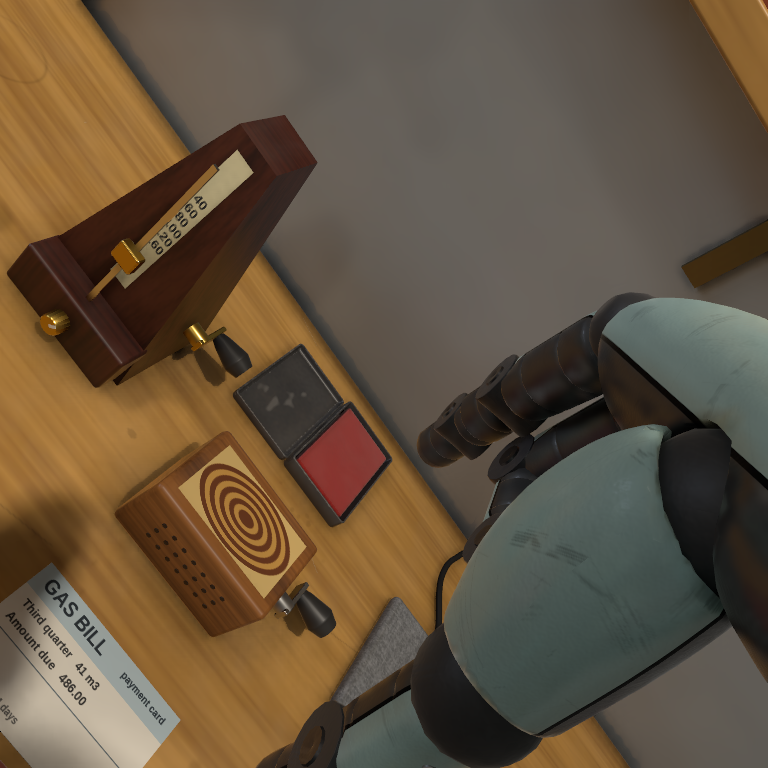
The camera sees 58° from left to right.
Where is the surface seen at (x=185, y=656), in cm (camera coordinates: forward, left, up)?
(45.7, 13.0, -17.9)

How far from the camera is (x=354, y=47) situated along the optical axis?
0.585 metres

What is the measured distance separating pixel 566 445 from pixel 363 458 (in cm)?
52.0

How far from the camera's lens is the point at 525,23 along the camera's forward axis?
0.525 metres

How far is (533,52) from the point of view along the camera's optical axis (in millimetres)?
531

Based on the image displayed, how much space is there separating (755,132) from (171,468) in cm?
47.3

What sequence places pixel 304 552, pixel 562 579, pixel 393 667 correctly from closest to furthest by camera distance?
pixel 562 579 < pixel 304 552 < pixel 393 667

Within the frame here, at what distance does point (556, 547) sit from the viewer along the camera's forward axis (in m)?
0.077

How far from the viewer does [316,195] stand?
2.158 feet

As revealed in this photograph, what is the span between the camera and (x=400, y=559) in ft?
2.135

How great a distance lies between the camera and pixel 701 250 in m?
0.541

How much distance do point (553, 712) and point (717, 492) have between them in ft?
0.104

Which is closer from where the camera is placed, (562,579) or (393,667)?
(562,579)

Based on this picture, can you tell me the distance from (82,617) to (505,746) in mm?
400

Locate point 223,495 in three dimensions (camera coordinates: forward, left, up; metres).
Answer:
(0.459, 0.106, -0.073)

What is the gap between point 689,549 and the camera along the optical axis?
72mm

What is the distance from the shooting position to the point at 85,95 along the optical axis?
0.610 meters

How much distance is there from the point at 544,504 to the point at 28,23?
689 millimetres

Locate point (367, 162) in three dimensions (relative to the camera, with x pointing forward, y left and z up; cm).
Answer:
(62.3, 1.5, 19.8)

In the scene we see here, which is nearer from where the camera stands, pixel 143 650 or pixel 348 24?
pixel 143 650

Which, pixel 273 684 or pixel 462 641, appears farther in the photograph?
pixel 273 684

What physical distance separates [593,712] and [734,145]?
0.524 metres

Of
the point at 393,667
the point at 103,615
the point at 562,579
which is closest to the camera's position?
the point at 562,579
